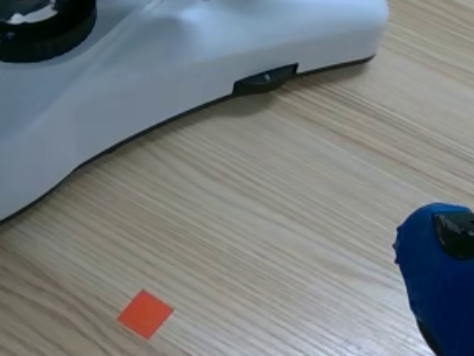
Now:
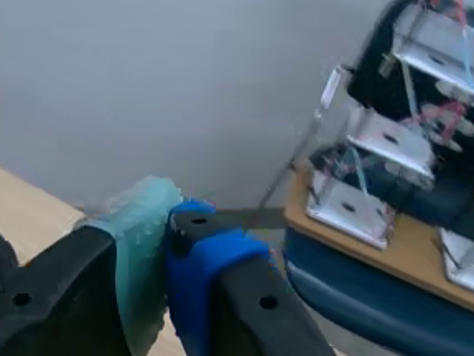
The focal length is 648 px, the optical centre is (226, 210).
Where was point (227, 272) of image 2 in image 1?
on the gripper
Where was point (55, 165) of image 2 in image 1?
out of view
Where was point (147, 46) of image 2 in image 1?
out of view
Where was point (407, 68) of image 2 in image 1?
out of view
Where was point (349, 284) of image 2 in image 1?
out of view
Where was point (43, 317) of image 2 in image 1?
on the gripper
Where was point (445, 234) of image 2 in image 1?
out of view
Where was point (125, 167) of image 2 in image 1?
out of view
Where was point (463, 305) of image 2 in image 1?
out of view
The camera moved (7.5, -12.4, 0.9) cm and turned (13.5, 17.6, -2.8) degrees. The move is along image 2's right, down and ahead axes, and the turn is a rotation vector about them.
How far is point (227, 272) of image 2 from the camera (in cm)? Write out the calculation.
In image 1: it moves with the camera, so can't triangulate
Depth ~ 10.1 cm
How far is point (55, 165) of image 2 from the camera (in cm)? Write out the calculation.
In image 1: out of view, so can't triangulate
Depth ~ 144.1 cm
